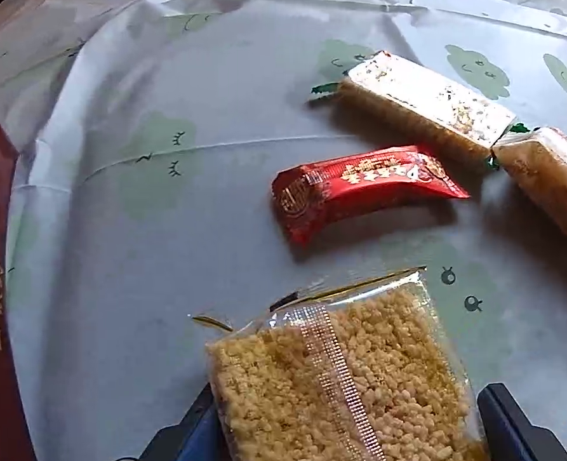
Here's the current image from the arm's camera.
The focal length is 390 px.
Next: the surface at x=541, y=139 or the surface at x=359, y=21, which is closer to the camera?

surface at x=541, y=139

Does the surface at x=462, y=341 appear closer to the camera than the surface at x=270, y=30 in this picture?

Yes

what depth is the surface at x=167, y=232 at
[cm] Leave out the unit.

16.0

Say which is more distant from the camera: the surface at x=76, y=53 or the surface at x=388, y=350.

surface at x=76, y=53

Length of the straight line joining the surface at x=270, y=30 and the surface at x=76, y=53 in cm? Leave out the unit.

16.6

